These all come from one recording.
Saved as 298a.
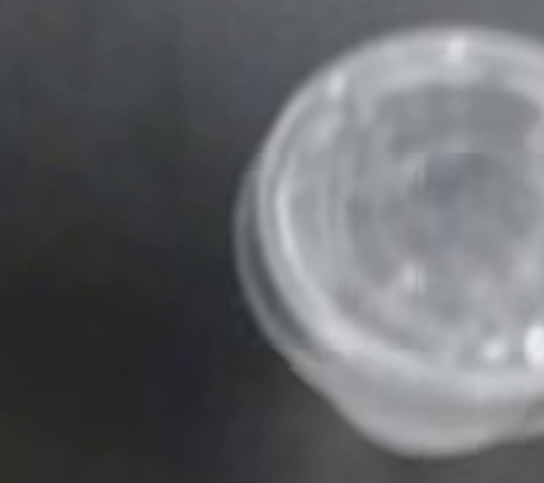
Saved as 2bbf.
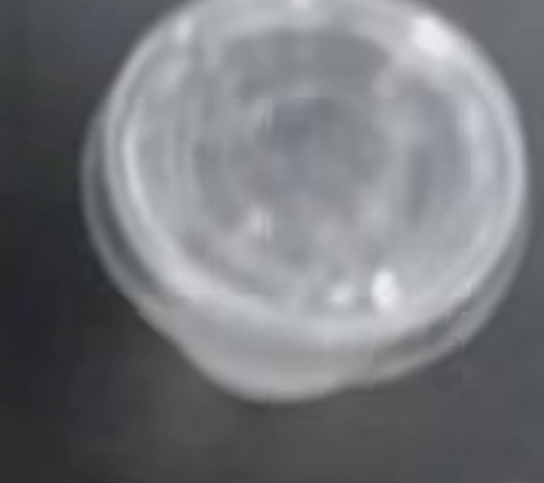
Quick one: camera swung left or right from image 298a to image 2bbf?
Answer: right
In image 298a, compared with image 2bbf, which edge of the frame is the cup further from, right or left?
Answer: left
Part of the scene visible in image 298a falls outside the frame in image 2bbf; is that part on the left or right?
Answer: left
